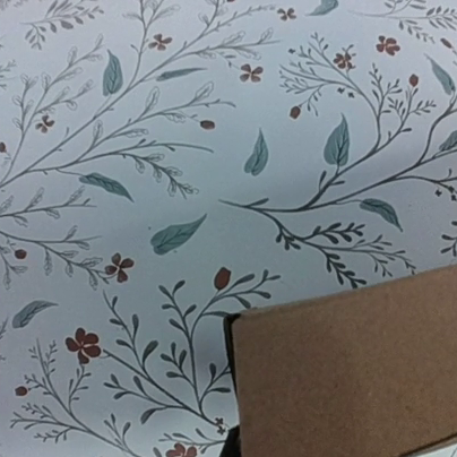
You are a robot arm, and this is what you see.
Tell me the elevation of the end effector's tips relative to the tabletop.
The drop is 0.094 m.

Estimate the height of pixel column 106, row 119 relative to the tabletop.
Its height is 0.000 m.

